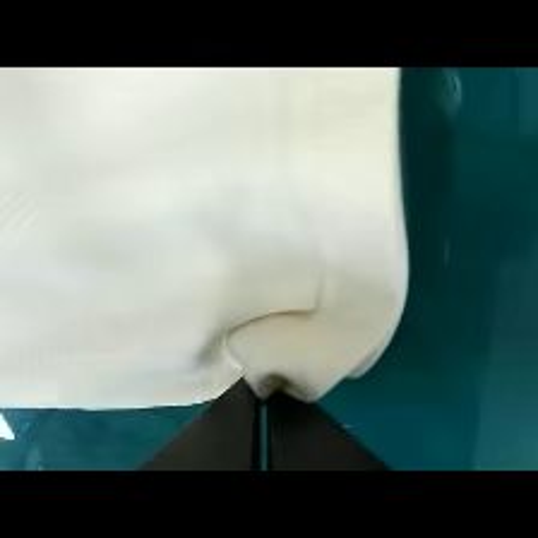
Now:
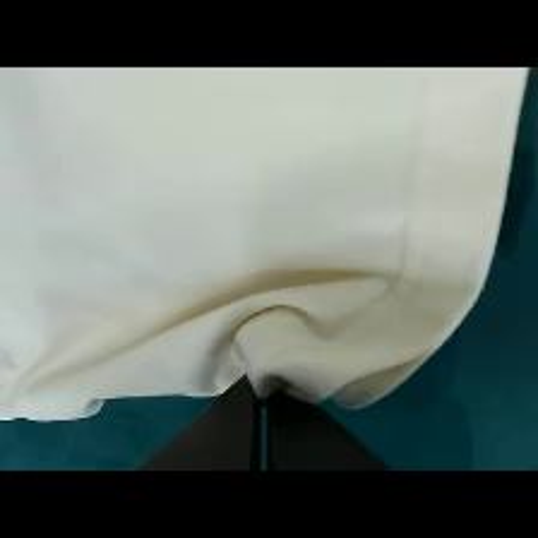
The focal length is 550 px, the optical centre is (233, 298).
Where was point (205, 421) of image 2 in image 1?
on the gripper
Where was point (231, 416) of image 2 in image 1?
on the gripper
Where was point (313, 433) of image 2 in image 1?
on the gripper
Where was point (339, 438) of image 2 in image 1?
on the gripper
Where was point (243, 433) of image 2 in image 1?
on the gripper
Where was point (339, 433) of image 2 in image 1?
on the gripper
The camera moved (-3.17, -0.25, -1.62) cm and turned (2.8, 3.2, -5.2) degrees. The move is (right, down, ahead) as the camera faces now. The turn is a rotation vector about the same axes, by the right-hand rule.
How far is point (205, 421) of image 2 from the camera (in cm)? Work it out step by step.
Match in image 1: it moves with the camera, so can't triangulate
Depth ≈ 12.5 cm
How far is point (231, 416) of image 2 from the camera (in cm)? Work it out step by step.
Match in image 1: it moves with the camera, so can't triangulate
Depth ≈ 12.7 cm
